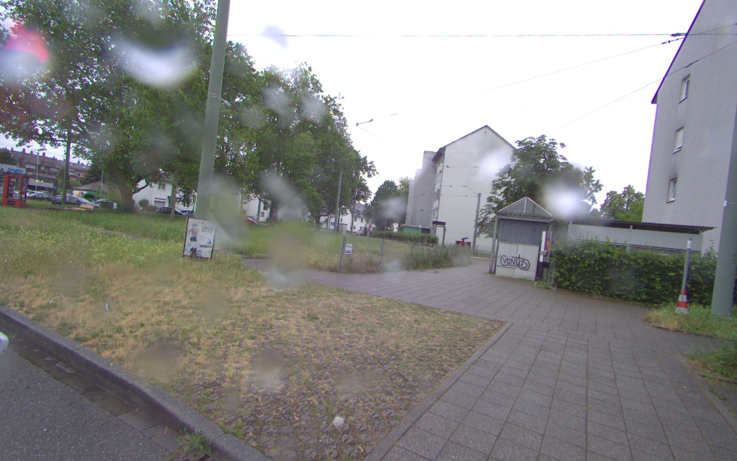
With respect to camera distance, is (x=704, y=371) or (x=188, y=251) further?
(x=188, y=251)

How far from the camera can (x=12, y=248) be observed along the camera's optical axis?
6.56 metres

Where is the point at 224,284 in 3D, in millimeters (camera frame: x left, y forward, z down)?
(2887, 7690, 1047)

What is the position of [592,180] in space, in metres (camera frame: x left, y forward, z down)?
(-38.22, 65.77, -8.19)

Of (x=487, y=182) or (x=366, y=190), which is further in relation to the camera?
(x=366, y=190)

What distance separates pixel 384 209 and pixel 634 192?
45302 mm

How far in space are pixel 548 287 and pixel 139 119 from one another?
70.5 ft

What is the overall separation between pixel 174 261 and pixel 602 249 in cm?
1217

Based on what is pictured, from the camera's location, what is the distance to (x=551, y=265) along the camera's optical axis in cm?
1332

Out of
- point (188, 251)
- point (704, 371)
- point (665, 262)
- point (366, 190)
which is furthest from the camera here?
point (366, 190)

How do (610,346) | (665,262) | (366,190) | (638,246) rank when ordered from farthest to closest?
(366,190) > (638,246) > (665,262) > (610,346)

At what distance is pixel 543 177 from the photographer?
126ft

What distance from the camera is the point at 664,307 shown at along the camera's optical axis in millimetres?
8927

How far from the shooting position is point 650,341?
6.71 metres

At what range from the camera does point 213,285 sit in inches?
294

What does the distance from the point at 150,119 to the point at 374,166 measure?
28374mm

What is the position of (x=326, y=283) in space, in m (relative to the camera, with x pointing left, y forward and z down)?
(1.04, 9.45, 1.27)

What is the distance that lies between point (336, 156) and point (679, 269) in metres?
35.4

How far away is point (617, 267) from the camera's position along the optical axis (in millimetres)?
11620

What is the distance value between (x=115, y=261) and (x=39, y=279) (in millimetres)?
1300

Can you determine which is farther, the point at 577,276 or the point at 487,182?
the point at 487,182

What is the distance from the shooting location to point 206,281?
777 centimetres

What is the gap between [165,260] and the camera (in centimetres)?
809
